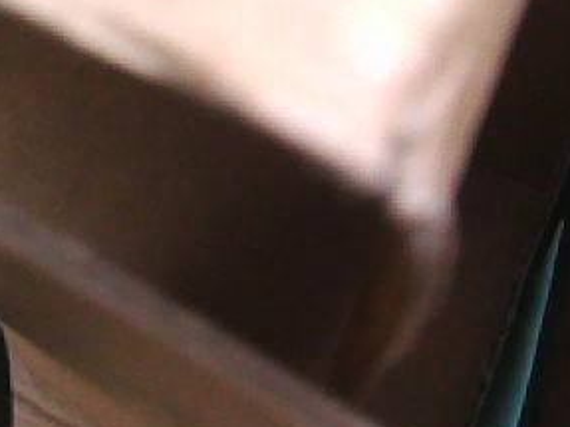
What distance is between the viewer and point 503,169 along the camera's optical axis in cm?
24.2

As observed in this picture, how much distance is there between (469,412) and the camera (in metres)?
0.225

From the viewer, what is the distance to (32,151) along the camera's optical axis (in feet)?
0.821

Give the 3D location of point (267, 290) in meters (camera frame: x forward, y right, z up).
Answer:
(0.238, -0.004, -0.018)

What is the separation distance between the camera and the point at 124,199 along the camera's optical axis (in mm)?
246

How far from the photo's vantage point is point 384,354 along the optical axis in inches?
9.08

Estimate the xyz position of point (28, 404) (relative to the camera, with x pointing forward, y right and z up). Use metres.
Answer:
(0.231, -0.059, -0.044)

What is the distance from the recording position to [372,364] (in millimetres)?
231

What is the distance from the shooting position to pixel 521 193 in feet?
0.788

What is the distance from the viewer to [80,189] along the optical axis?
0.812 ft

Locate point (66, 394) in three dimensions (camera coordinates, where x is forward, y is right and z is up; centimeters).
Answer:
(22.9, -5.0, -4.1)

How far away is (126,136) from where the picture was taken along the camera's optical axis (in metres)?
0.249
